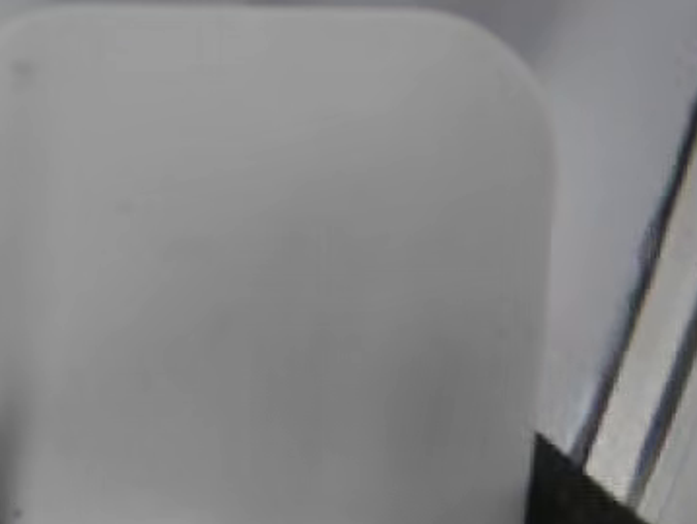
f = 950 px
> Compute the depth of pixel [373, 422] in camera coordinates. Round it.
Roughly 4 inches
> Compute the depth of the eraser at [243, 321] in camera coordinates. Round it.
Roughly 4 inches
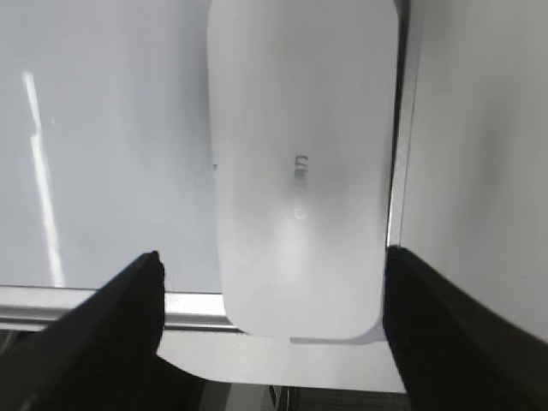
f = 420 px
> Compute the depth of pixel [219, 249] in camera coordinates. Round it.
Roughly 7 inches
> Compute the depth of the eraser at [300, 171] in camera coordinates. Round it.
Roughly 7 inches
